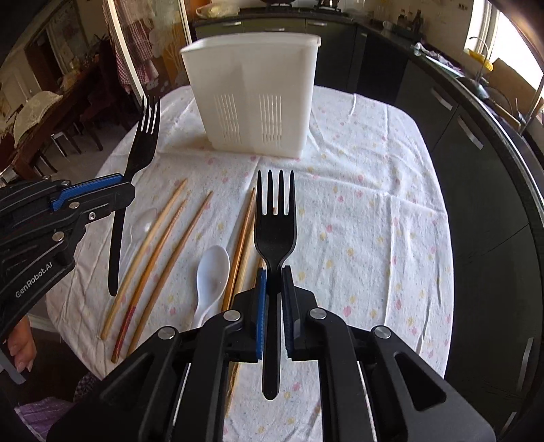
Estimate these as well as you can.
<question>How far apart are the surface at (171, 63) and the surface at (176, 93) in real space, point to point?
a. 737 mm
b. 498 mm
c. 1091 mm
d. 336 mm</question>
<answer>c. 1091 mm</answer>
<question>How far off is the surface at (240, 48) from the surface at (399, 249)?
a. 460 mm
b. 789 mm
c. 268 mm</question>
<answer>c. 268 mm</answer>
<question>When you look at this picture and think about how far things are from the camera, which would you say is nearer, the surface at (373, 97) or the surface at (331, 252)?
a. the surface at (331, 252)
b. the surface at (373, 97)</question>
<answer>a. the surface at (331, 252)</answer>
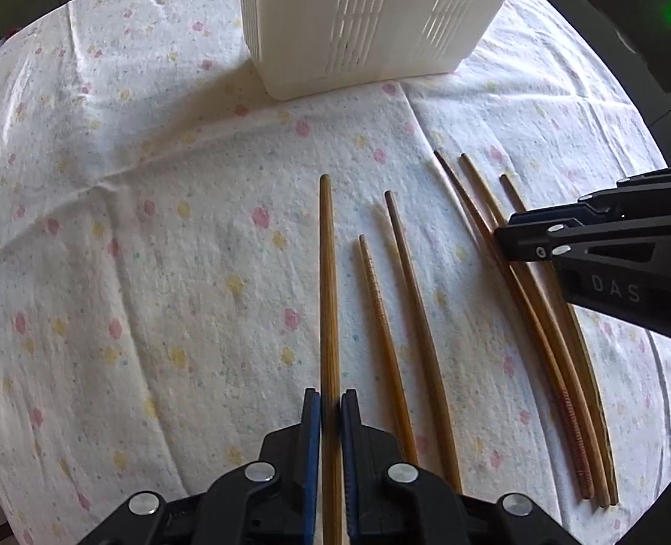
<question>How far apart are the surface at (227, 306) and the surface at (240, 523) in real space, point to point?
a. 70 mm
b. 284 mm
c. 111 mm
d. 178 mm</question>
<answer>c. 111 mm</answer>
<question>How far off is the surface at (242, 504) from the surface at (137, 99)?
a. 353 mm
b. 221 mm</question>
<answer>b. 221 mm</answer>
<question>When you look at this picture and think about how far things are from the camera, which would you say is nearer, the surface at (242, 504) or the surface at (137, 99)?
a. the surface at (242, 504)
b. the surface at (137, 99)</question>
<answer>a. the surface at (242, 504)</answer>
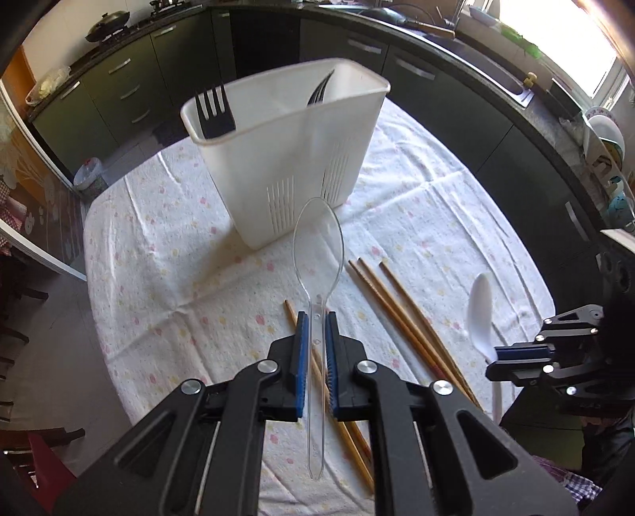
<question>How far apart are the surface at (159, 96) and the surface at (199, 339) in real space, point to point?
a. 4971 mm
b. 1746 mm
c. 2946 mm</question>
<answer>b. 1746 mm</answer>
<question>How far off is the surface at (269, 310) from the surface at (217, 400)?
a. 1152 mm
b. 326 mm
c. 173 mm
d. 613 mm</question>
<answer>c. 173 mm</answer>
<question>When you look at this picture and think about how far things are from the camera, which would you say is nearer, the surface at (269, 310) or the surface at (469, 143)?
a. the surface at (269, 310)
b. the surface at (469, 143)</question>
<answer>a. the surface at (269, 310)</answer>
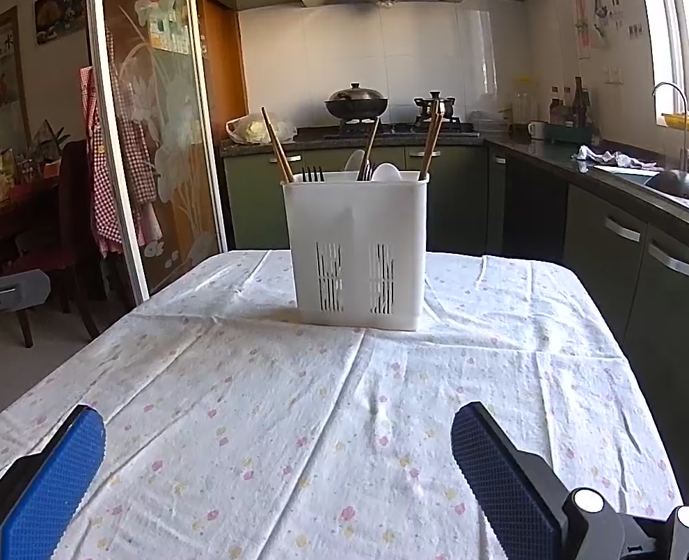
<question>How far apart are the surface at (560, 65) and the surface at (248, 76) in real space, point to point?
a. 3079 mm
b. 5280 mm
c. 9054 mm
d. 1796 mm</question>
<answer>d. 1796 mm</answer>
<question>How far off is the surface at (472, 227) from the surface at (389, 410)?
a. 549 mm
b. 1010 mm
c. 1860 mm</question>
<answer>c. 1860 mm</answer>
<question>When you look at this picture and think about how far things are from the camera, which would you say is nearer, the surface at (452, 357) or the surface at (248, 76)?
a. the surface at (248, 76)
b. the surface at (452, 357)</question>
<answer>b. the surface at (452, 357)</answer>
